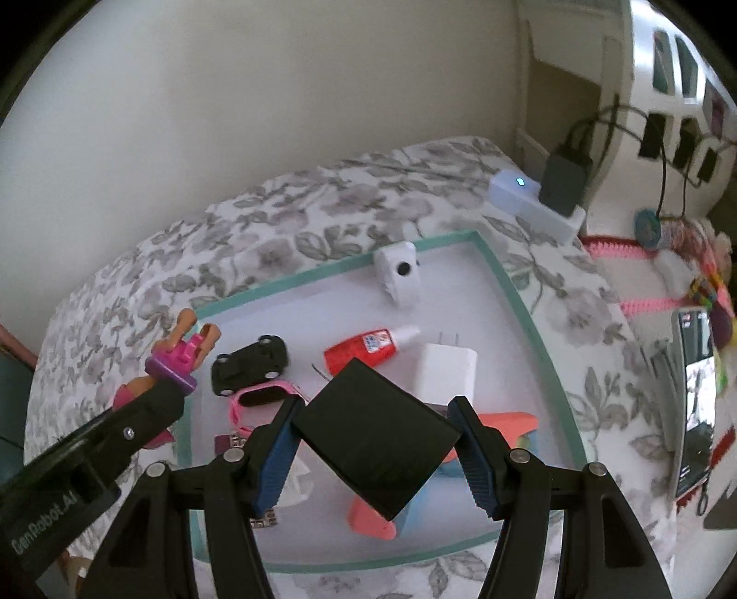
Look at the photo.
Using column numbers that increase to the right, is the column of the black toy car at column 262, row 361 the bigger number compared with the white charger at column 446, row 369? No.
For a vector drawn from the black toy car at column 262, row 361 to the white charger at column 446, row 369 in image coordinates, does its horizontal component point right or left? Right.
